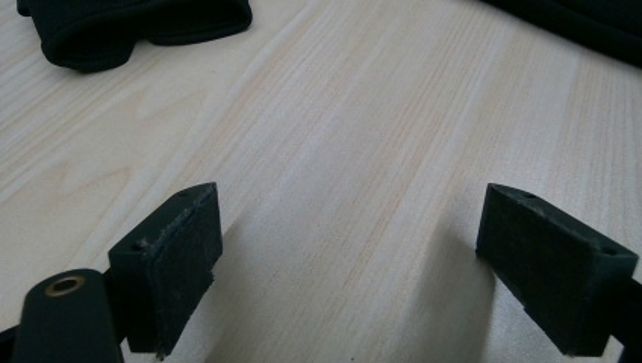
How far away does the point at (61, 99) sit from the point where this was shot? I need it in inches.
Approx. 5.2 in.
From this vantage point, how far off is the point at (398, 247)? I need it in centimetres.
Approx. 10.5 cm.
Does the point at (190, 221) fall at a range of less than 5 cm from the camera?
Nope.
